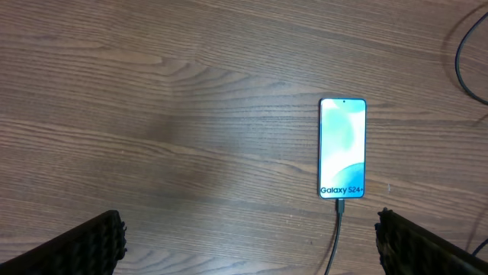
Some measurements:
### How far must I push the gripper forward so the fingertips line up with the phone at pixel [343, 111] in cm?
29.5 cm

### How far left or right of the fingertips is the phone in cm?
Right by 15.4 cm

